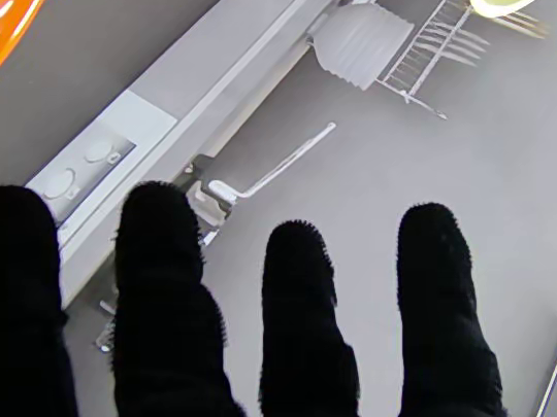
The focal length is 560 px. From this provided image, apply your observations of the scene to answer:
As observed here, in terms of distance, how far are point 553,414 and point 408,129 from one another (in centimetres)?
26.3

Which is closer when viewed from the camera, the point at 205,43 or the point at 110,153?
the point at 110,153

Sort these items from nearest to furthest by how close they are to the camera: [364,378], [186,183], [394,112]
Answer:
[364,378] → [186,183] → [394,112]

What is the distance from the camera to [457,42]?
1.885 feet

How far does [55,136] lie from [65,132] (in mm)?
15

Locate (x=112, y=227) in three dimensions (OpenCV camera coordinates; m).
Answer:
(-0.133, 0.014, 0.459)

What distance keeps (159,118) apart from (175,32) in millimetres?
90

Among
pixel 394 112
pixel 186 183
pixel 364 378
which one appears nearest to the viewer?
pixel 364 378

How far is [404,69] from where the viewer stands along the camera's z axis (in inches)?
21.76

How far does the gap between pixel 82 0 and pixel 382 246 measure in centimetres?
29.6

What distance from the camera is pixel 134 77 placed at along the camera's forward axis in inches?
20.24

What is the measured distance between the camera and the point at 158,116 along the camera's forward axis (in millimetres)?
507

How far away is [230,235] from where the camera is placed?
18.49 inches

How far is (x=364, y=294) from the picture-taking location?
1.506 ft

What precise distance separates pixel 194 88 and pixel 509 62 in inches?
12.73

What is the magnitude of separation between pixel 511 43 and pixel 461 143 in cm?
14.7

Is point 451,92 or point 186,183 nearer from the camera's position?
point 186,183

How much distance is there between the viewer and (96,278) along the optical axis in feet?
1.454

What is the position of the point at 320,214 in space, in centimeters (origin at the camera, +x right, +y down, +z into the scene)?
(3.6, 0.5, 48.3)

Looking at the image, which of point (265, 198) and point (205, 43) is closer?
point (265, 198)

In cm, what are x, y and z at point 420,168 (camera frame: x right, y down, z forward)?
(12.9, -3.7, 51.1)

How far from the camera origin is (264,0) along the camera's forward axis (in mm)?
569

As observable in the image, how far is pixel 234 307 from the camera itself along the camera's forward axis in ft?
1.462
